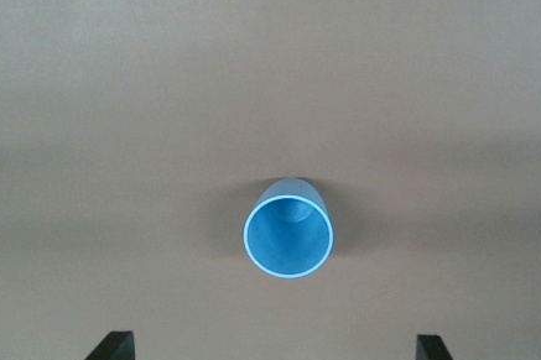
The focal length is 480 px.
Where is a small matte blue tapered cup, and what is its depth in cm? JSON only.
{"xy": [287, 235], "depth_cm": 49.7}
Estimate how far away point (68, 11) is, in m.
0.47
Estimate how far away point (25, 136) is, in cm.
50.4
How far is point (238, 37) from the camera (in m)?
0.48
